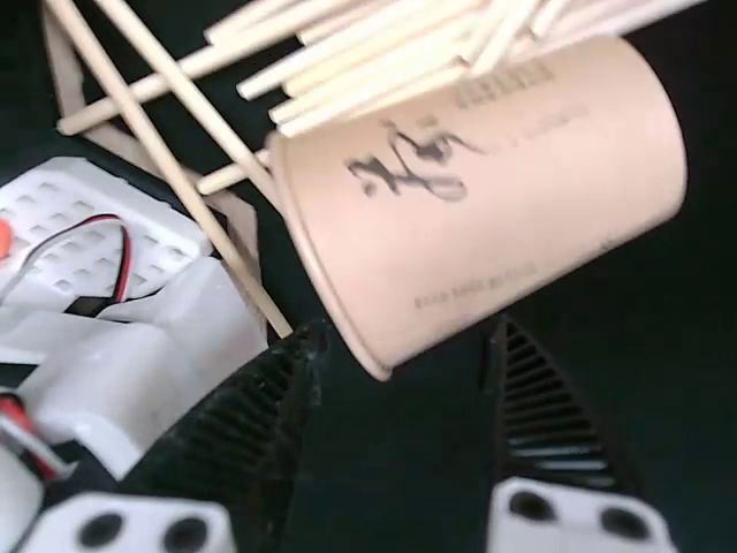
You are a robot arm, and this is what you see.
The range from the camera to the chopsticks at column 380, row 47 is 152 millimeters.
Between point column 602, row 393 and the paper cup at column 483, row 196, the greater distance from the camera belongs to point column 602, row 393.
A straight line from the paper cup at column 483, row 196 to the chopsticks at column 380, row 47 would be 64 millimeters long.
